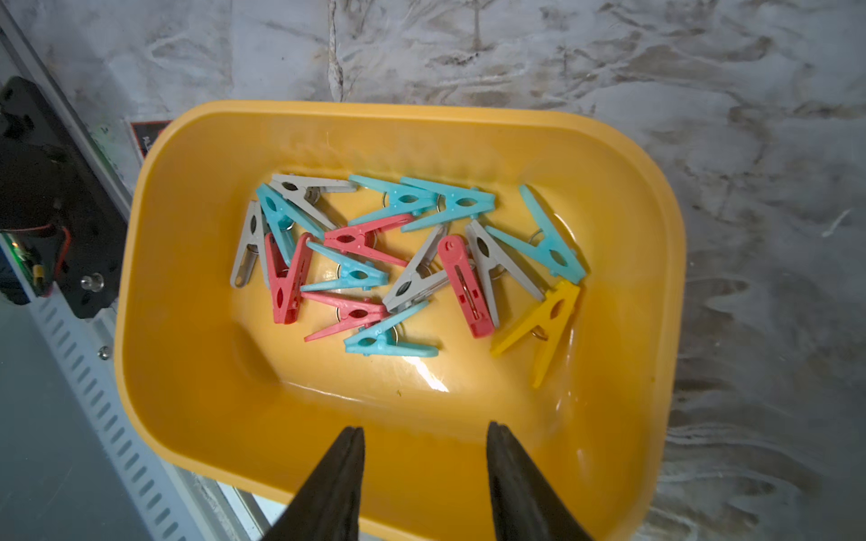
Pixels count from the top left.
The along-axis distance from the fingertips to the small plastic spring clothespins at (x=356, y=241) works out to 11 centimetres.
For the TCP to aim directly at the small plastic spring clothespins at (x=356, y=241), the required in-plane correction is 4 centimetres to the left and 2 centimetres up.
From the end effector fingertips to the shallow yellow plastic storage box at (x=197, y=384) it is 15 centimetres.
